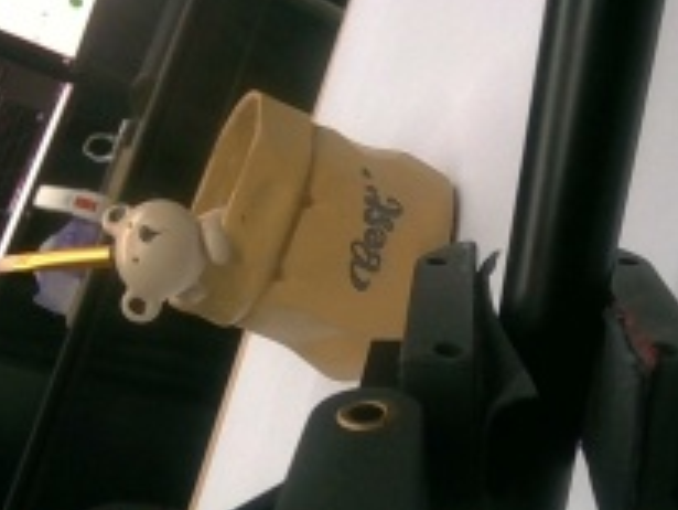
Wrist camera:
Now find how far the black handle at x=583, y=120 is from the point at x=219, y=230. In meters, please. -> Approx. 0.152 meters.
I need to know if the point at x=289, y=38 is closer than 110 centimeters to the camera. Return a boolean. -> False
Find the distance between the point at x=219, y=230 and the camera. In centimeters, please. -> Approx. 21.7 centimeters.
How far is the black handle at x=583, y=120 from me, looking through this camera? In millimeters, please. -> Approx. 78 millimeters.
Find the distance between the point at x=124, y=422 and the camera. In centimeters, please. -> Approx. 173.4 centimeters.
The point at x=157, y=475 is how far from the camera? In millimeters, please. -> Approx. 1789 millimeters.
